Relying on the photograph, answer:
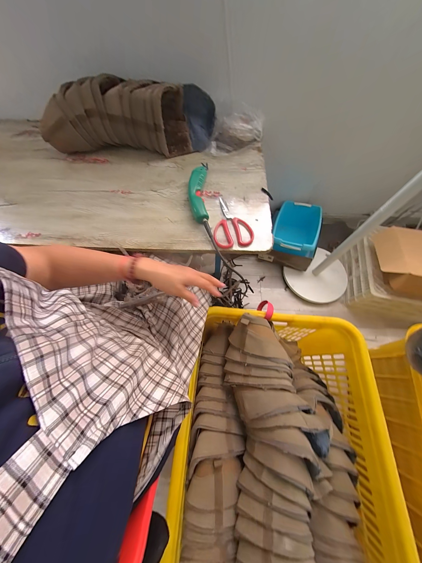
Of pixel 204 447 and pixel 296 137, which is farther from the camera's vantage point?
pixel 296 137

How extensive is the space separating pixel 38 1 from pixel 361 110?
1236 millimetres

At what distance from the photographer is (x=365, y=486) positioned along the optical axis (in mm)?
472

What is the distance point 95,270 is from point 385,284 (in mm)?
1123

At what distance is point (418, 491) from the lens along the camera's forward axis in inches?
19.02

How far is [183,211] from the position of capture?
1.814 feet

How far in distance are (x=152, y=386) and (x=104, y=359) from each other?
0.079 meters

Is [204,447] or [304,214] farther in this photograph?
[304,214]

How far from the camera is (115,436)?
0.189m

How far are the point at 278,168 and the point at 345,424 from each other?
1.204 metres

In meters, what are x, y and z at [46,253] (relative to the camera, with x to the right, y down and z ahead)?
(-0.293, -0.050, 0.327)

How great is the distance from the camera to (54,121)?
0.597 metres

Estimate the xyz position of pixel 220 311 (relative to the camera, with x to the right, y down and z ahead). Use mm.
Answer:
(28, 94, 567)

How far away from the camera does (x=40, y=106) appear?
2.753ft

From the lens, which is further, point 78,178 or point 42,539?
point 78,178

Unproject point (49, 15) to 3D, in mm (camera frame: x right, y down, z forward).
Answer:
(-576, -950, 653)

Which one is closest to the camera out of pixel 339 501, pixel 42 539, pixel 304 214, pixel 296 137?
pixel 42 539

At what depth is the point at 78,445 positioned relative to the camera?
153 millimetres

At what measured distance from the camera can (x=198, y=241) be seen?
1.658 feet

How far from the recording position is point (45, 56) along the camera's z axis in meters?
0.768

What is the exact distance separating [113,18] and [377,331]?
1606 millimetres

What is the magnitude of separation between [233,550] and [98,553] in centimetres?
54.9

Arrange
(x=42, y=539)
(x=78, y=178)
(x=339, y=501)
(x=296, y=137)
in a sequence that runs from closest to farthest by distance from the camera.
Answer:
(x=42, y=539), (x=339, y=501), (x=78, y=178), (x=296, y=137)
